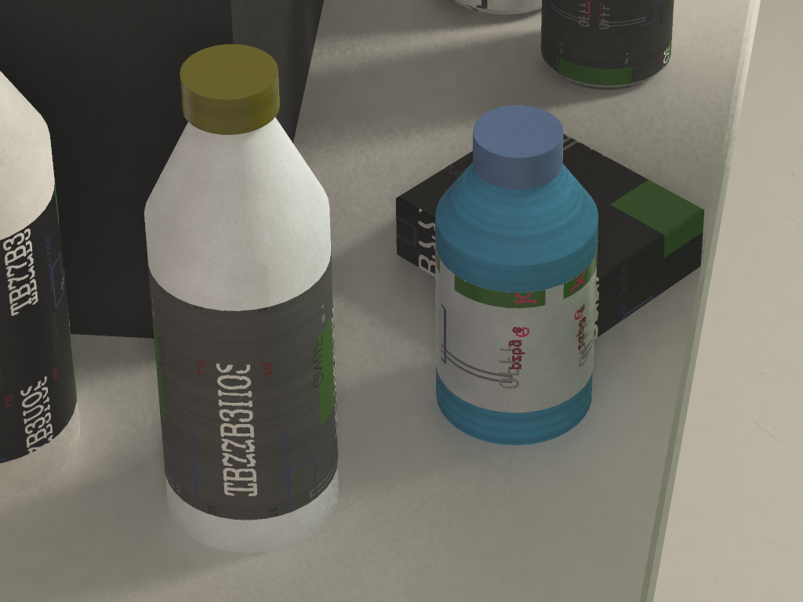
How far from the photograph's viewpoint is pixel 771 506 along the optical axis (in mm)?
2182

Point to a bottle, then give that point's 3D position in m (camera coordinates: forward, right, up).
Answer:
[242, 315], at (0.939, -0.050, -0.005)

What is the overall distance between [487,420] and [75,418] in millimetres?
143

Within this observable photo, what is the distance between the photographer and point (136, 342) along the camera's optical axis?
1090mm

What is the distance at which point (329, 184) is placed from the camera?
116.4 cm

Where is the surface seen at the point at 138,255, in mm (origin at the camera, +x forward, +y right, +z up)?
(1068, -93, 16)

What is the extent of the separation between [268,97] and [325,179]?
0.255m

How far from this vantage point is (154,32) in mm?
1007

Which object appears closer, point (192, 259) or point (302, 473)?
point (192, 259)

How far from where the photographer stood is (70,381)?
1.028 meters

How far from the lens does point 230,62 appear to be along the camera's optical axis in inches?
36.25

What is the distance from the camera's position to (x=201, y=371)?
3.140 ft

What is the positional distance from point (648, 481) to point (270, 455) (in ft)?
0.451

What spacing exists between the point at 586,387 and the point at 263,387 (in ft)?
0.459

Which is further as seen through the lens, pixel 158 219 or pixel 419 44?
pixel 419 44

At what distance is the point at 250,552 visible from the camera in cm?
100.3

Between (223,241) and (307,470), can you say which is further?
(307,470)

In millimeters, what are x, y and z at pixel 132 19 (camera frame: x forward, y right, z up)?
(1005, -90, 94)
